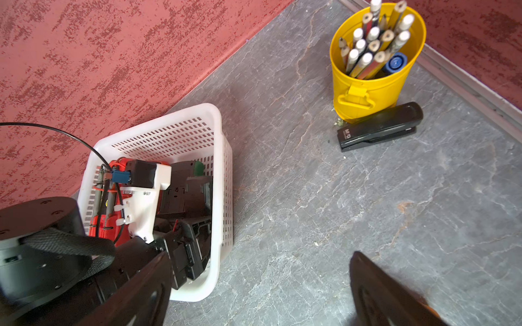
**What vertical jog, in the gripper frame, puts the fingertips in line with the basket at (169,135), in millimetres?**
You'd move 36 mm down.

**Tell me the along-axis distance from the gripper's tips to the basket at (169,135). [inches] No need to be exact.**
Estimated 11 in.

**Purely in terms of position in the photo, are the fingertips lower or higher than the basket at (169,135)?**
In the photo, the fingertips appear lower than the basket at (169,135).

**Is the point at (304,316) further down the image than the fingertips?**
Yes.

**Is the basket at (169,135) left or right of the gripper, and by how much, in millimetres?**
About 181 mm left, I think.

